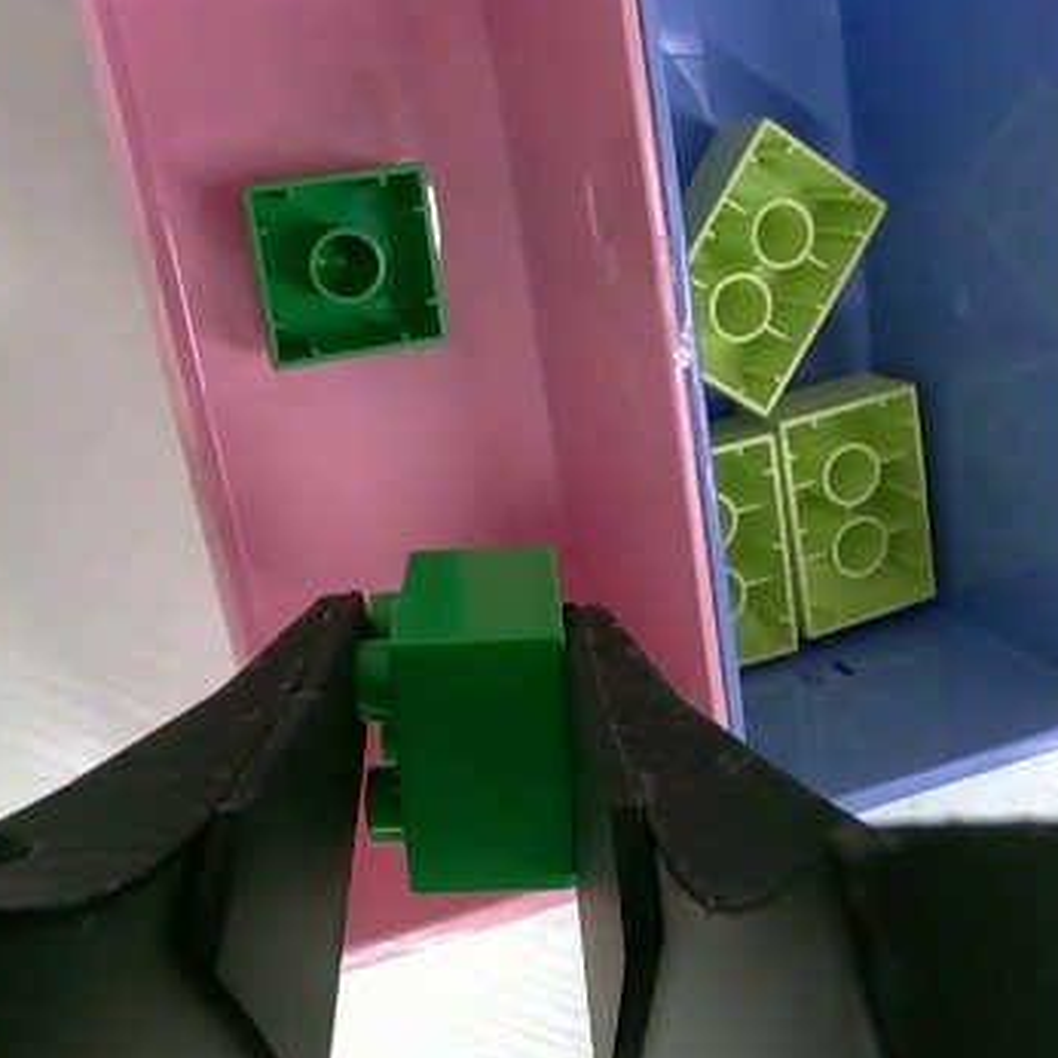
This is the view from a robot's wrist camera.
<question>Does the small dark green lego at column 460, row 665 miss out on being the less distant of it and the small dark green square brick at column 347, row 243 from the lens?</question>
<answer>no</answer>
<question>Does the small dark green square brick at column 347, row 243 lie within pixel columns 0 to width / 2?</question>
<answer>yes</answer>
<question>If this photo were mirrored side-to-side, on which side of centre would the small dark green square brick at column 347, row 243 be: left or right?</question>
<answer>right</answer>
